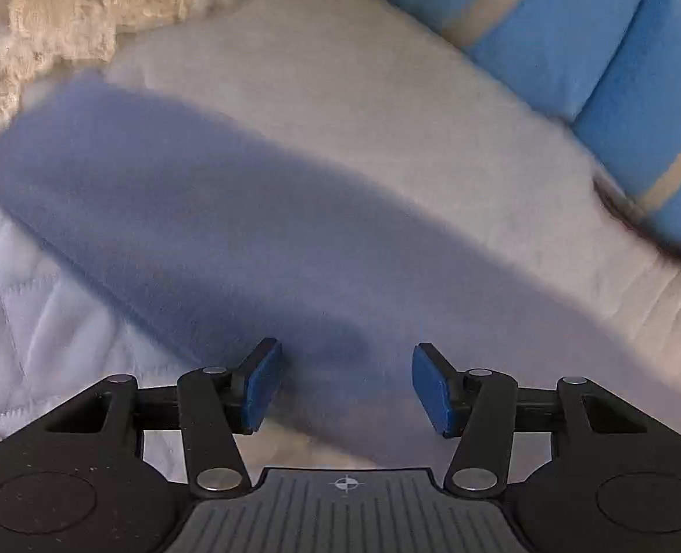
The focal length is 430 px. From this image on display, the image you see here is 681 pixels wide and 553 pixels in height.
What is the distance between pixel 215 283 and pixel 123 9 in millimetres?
204

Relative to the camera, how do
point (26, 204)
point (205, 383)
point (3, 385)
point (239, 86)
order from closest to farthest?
point (205, 383)
point (3, 385)
point (26, 204)
point (239, 86)

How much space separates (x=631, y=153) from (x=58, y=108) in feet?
2.205

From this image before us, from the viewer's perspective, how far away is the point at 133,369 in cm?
14.9

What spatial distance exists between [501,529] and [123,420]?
0.075m

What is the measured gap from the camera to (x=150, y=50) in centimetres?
23.4

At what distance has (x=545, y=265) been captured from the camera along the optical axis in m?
0.344

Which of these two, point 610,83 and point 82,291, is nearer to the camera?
point 82,291

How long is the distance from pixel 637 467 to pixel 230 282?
168 mm

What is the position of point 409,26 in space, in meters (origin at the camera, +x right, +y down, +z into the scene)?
(0.080, -0.291, 0.440)

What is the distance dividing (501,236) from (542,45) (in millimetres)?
305

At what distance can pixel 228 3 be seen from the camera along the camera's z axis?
302mm

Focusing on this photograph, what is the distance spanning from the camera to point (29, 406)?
0.418ft

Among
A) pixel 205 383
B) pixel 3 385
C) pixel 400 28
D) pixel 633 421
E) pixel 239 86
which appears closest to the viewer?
pixel 633 421

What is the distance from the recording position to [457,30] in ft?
1.467

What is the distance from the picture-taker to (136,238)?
6.82 inches

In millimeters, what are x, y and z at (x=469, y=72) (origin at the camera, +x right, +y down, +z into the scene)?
(153, -241, 457)

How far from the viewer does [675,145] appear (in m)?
0.486

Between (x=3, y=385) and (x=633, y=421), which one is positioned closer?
(x=633, y=421)

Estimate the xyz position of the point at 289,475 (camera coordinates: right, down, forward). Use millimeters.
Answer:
(-9, 34, 68)

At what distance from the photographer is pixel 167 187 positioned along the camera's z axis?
0.194 m

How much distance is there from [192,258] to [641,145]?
62.4cm

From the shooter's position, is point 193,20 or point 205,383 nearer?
point 205,383
